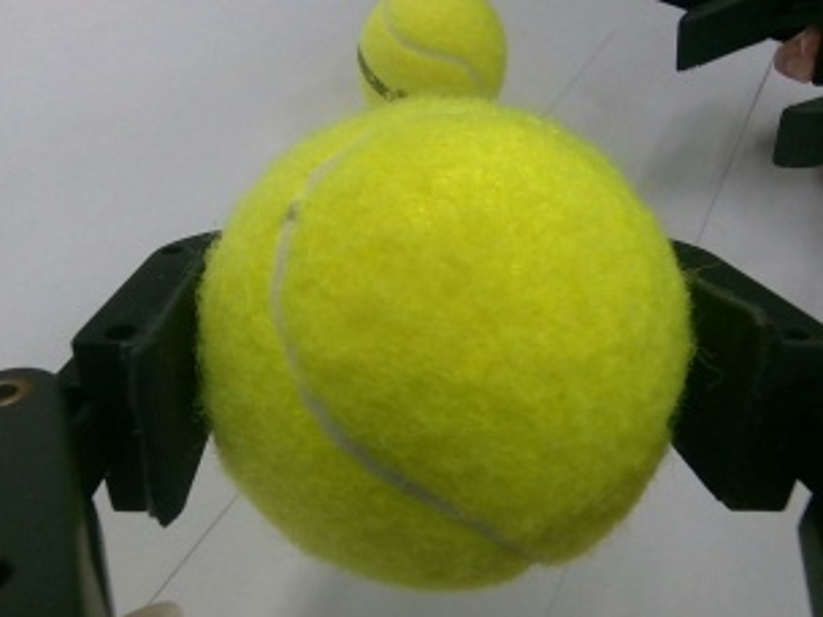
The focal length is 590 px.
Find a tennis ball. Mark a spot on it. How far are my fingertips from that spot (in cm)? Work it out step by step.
Where the fingertips would meet: pixel (412, 299), depth ≈ 10.8 cm
Tennis ball: pixel (431, 41), depth ≈ 23.3 cm
Forward = object depth − fingertip depth = 23.3 − 10.8 = 12.5 cm
Right of the fingertips ≈ 1.3 cm
Down from the fingertips ≈ -10.8 cm
Distance = √(forward² + right² + down²) = √(12.5² + 1.3² + (-10.8)²) = 16.6 cm
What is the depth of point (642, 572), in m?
0.171
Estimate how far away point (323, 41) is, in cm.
32.8
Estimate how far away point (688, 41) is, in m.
0.256
